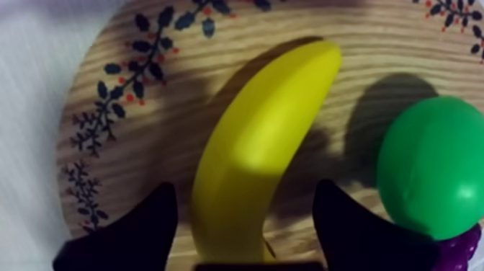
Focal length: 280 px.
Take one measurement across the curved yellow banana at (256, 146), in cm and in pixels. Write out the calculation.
Real size: about 3.2 cm
Edge pixels: (213, 132), (291, 159)
Size in the image = sqrt((291 - 213)^2 + (159 - 132)^2) = 83 px
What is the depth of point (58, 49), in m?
0.112
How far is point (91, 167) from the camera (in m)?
0.127
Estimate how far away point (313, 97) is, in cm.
9.9
